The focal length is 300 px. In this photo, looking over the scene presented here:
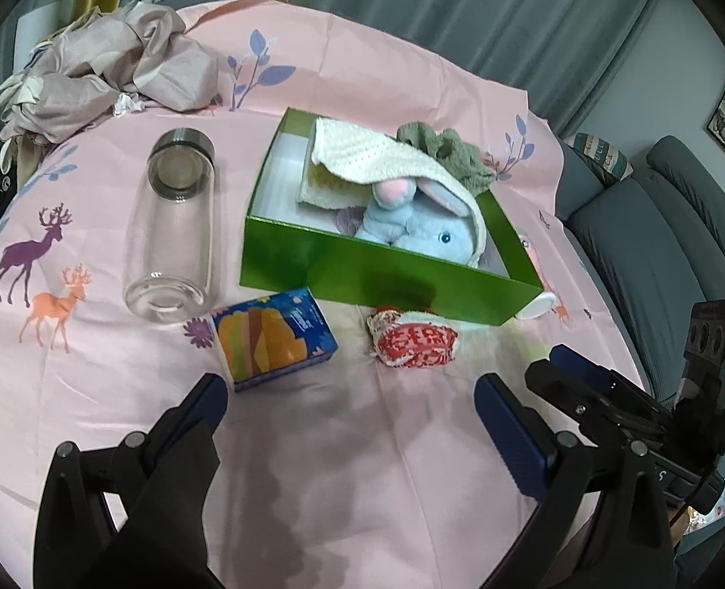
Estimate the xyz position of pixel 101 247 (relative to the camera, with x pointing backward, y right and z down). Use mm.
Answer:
(-168, -211, -38)

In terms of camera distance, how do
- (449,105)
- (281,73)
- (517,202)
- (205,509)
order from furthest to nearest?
(517,202), (449,105), (281,73), (205,509)

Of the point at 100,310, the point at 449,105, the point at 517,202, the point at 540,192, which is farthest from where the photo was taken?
the point at 540,192

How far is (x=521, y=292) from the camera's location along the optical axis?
0.247m

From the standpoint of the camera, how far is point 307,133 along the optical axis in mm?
300

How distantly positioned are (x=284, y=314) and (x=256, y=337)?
25 mm

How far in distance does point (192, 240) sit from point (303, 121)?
18.2 centimetres

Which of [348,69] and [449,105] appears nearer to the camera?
[348,69]

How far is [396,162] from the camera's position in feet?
0.632

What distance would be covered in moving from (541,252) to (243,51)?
0.632m

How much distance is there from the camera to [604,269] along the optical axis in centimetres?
68.3

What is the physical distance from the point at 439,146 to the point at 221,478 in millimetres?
262

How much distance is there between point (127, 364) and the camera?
139 millimetres

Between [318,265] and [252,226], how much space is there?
0.174ft

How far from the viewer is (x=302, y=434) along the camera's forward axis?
6.53 inches

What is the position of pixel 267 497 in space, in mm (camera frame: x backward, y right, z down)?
(-133, -53, 115)

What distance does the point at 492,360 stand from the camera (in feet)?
0.874

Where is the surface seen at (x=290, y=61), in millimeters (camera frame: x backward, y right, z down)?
(-366, -116, -386)

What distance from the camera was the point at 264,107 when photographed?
42.2 centimetres

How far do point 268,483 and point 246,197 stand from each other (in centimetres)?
24.6

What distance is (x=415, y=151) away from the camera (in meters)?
0.205

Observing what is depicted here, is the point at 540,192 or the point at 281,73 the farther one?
the point at 540,192

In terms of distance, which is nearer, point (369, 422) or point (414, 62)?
point (369, 422)
